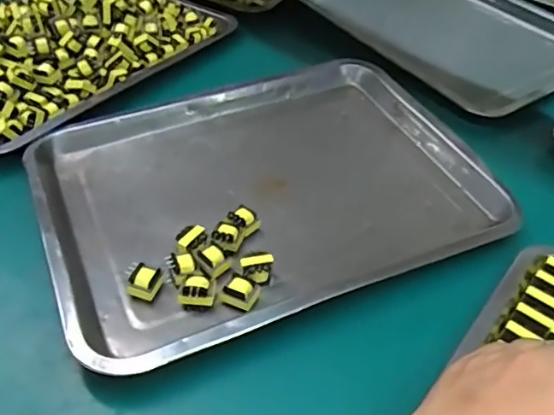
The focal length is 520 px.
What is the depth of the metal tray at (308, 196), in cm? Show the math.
Edges: (58, 317), (480, 158)
True size ~ 40.8 cm
Apparent size = sqrt((480 - 58)**2 + (317 - 158)**2) = 451 px
Distance from the camera = focal length * true size / apparent size = 520 * 40.8 / 451 = 47.0 cm
